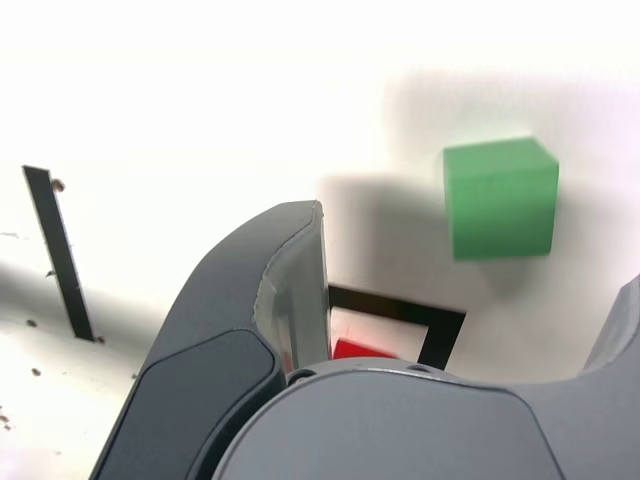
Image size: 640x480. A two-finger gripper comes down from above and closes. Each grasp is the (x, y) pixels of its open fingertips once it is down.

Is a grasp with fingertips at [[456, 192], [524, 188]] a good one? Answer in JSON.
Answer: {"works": false, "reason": "too_narrow"}

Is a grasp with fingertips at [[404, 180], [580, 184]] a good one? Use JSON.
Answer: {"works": true}

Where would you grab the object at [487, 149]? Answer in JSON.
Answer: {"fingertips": [[421, 196], [564, 184]]}

